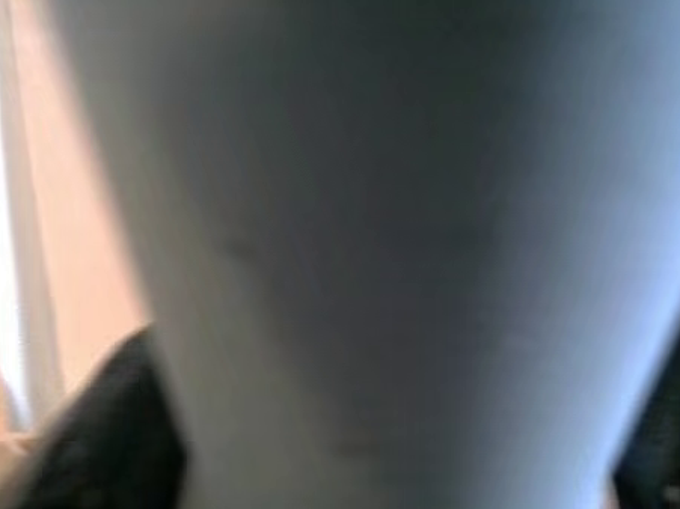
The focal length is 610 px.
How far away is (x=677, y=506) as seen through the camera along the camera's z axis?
0.198 feet

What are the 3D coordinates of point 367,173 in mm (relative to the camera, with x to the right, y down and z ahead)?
(2, -6, 43)

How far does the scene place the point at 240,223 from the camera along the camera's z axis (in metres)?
0.05

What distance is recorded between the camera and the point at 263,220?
0.153 ft

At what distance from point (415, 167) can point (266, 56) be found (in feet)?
0.04

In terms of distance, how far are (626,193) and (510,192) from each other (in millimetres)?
10

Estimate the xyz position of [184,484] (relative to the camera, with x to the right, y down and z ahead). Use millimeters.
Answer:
(-16, 23, 62)

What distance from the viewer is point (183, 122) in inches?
1.91

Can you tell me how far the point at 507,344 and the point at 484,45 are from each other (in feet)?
0.07

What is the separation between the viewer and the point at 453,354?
47 millimetres

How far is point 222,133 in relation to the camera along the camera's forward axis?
46 mm

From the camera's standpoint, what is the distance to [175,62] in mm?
47

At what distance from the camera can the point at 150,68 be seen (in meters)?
0.05

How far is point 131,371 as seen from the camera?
6.2 cm

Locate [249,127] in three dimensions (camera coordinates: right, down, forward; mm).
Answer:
(-7, -9, 45)

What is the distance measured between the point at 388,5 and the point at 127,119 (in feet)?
0.09

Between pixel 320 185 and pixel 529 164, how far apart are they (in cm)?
1.5
